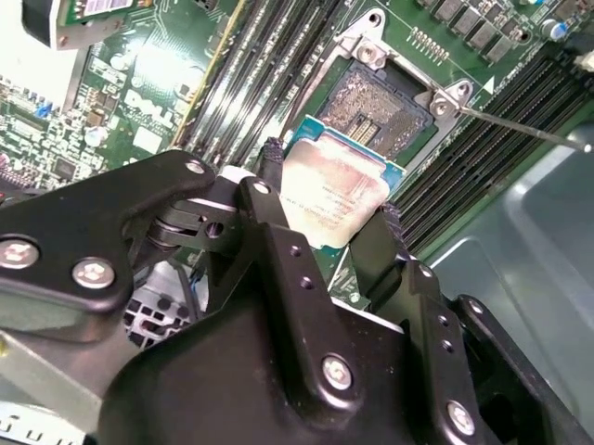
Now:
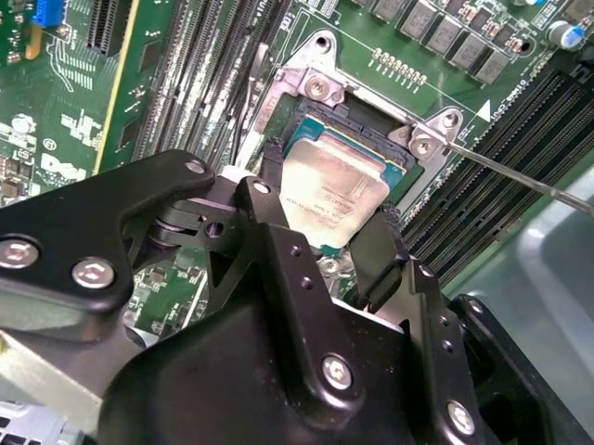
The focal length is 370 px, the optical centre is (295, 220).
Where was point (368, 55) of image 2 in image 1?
[407, 31]
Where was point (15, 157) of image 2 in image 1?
[104, 90]
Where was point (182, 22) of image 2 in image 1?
out of view
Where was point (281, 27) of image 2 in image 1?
[345, 3]
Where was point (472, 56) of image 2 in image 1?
[486, 38]
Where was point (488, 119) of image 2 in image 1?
[491, 92]
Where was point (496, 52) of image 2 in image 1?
[503, 37]
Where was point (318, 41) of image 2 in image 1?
[371, 17]
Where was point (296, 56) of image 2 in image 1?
[352, 27]
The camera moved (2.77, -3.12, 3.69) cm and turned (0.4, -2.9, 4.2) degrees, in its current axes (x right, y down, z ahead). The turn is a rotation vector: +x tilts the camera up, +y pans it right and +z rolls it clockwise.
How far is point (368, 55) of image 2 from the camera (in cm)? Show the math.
Same point in image 1: (407, 31)
Lens distortion: small
With the camera's turn undone = (407, 31) rotated by (-0.4, 2.9, -4.2) degrees = (413, 23)
Disparity in x = 413 - 368 = 45 px
Pixels from centre = 413 - 295 = 118 px
Depth = (focal length × move right - pixels from centre × move ahead) / disparity = (370 × 2.77 - 118 × 3.69) / 45 = (1024.9 - 435.42) / 45 = 589.48 / 45 = 13.1 cm
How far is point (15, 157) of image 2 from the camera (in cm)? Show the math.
Same point in image 1: (104, 90)
Lens distortion: small
With the camera's turn undone = (104, 90) rotated by (-0.4, 2.9, -4.2) degrees = (119, 109)
Disparity in x = 119 - 15 = 104 px
Pixels from centre = 119 - 295 = -176 px
Depth = (focal length × move right - pixels from centre × move ahead) / disparity = (370 × 2.77 - (-176) × 3.69) / 104 = (1024.9 - (-649.44)) / 104 = 1674.34 / 104 = 16.1 cm
